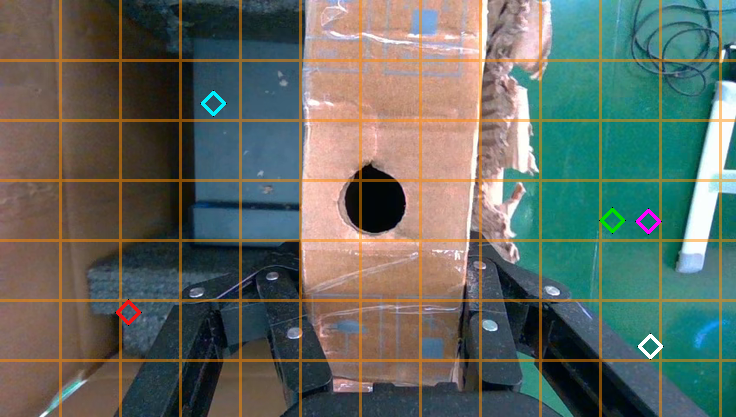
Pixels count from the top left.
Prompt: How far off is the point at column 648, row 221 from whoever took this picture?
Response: 41.5 cm

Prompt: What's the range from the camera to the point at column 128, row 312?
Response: 33.7 cm

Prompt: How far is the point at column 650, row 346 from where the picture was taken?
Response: 45.2 cm

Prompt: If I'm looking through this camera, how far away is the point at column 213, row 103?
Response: 37.1 cm

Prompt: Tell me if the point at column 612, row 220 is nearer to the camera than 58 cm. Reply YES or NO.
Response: YES

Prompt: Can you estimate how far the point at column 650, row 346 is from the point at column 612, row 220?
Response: 17.4 cm

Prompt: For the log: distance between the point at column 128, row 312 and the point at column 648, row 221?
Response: 53.6 cm

